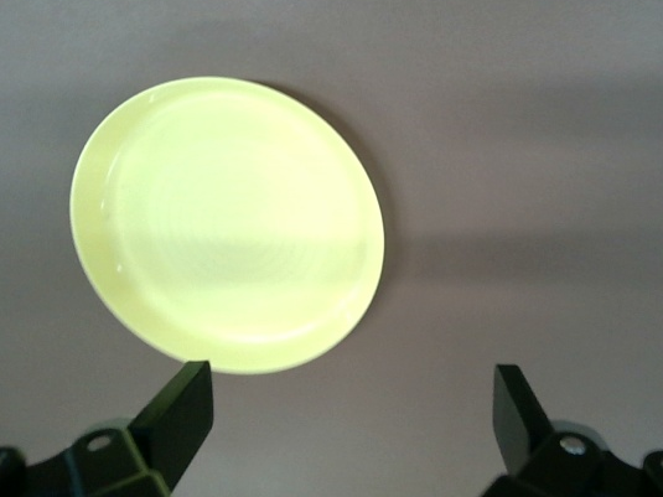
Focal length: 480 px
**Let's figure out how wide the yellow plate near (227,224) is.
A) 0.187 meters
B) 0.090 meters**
A) 0.187 meters

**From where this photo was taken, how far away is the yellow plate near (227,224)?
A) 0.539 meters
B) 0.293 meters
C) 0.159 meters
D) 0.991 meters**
B) 0.293 meters

